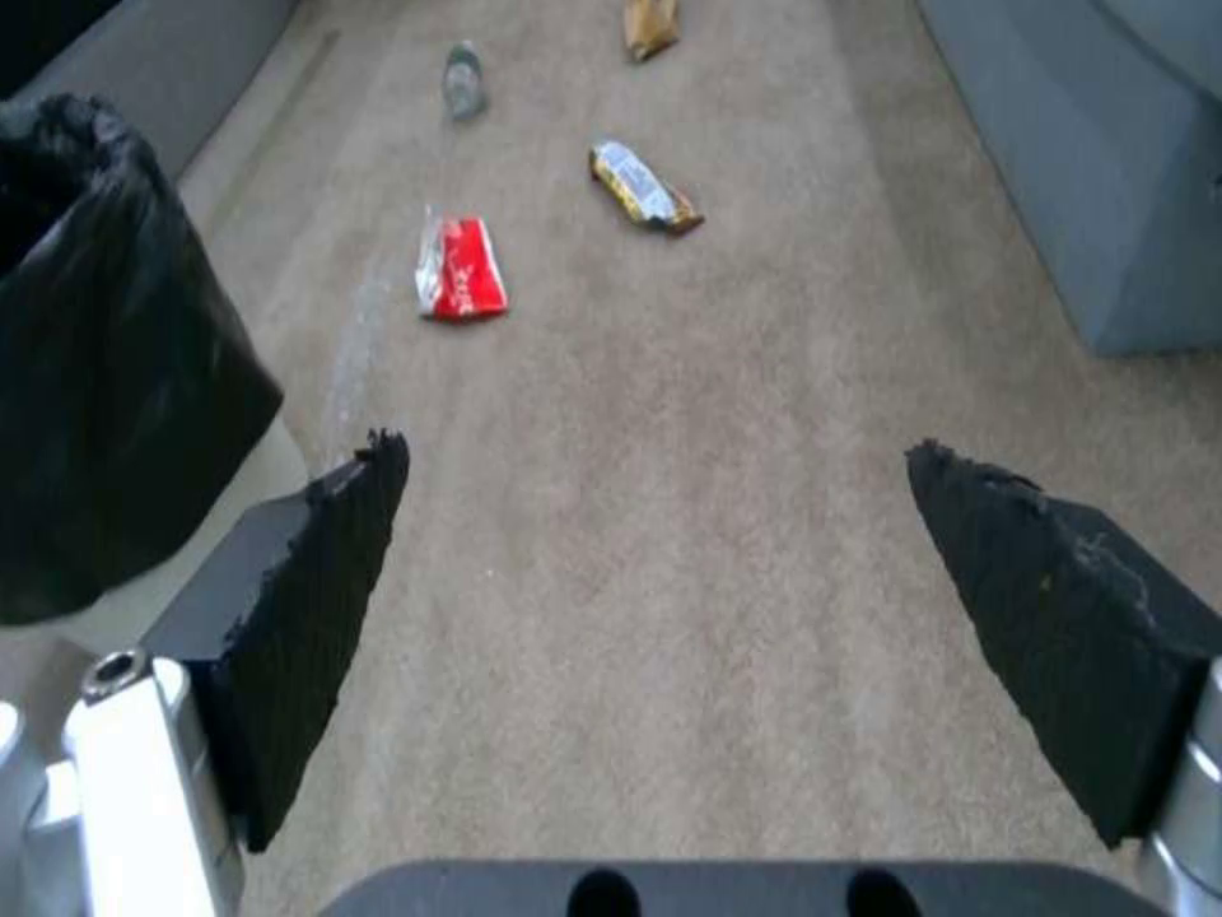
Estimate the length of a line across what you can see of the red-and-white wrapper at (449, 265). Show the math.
True size ≈ 10.0 cm
Opposite edges: (416, 270), (495, 259)
Apparent size = √((495 − 416)² + (270 − 259)²) = 80 px
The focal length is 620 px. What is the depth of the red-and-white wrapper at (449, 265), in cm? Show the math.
Distance = focal length × true size / apparent size = 620 × 10.0 / 80 = 77.5 cm
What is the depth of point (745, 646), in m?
0.45
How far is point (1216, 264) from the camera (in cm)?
44.7
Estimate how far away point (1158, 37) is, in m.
0.41
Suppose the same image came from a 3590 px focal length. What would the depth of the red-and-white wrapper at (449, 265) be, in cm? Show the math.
Distance = focal length × true size / apparent size = 3590 × 10.0 / 80 = 448.8 cm
